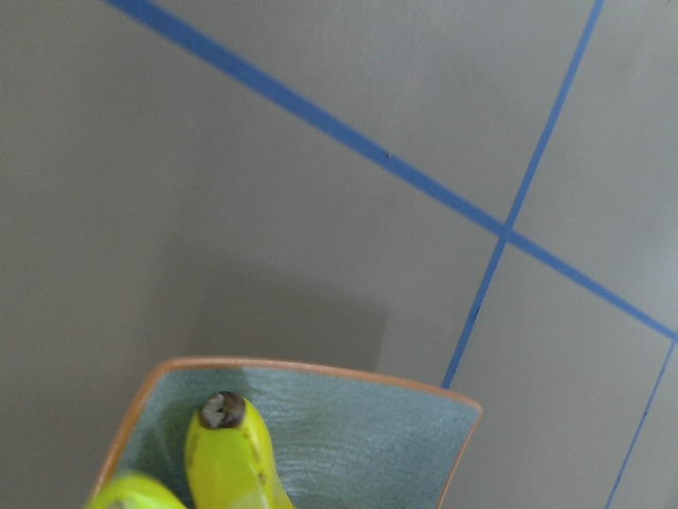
how much further back is the spot at pixel x=398, y=110 compared to the spot at pixel x=25, y=392
Approximately 0.077 meters
Tell me how far into the scene the spot at pixel x=386, y=126 sits, measured from the camera.
Approximately 0.293 meters
How far into the scene is the spot at pixel x=537, y=234, counting from the camera?
Approximately 0.404 meters
At what distance from the camera does the spot at pixel x=289, y=206 appear?
Approximately 0.270 meters
Distance from the spot at pixel x=398, y=110 to the spot at pixel x=537, y=234?
Approximately 0.181 meters
Camera distance of the spot at pixel x=604, y=448?
Approximately 0.575 meters
What is the depth value of the spot at pixel x=442, y=59?
Approximately 0.305 meters
